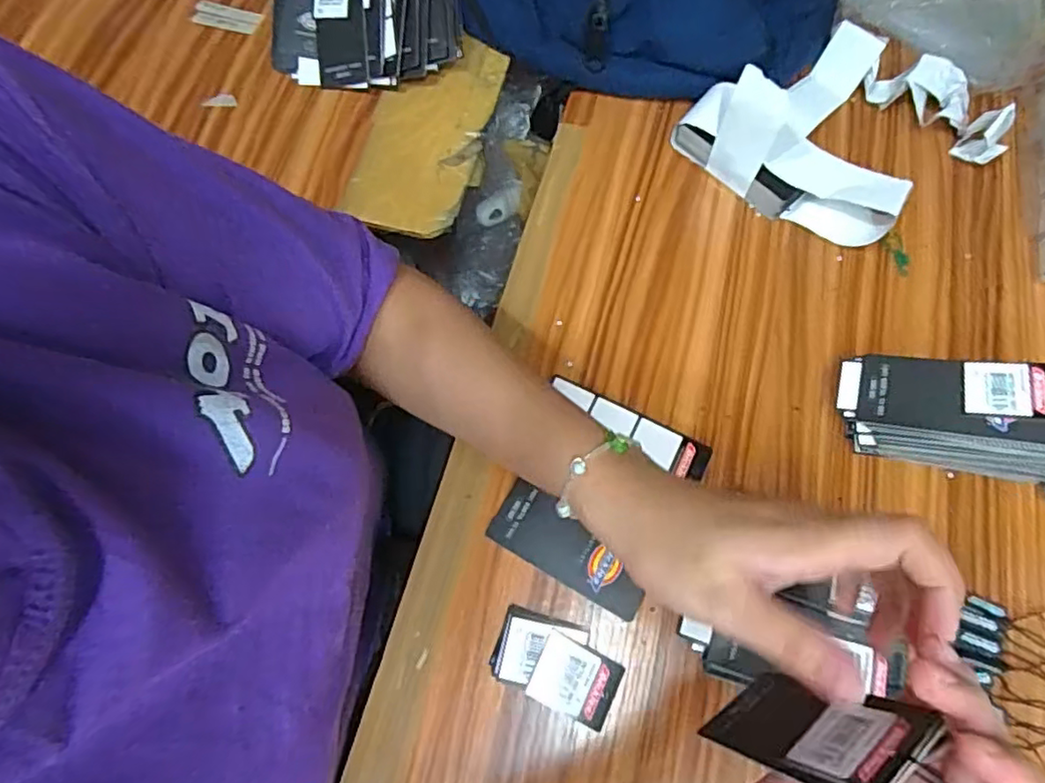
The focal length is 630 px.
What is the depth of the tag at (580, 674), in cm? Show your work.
Edge pixels: (537, 661), (615, 698)
Real size ≈ 5.2 cm
Size in the image = √((615 − 537)² + (698 − 661)²) = 86 px
Depth = focal length × real size ÷ size in the image = 630 × 5.2 ÷ 86 = 38.1 cm
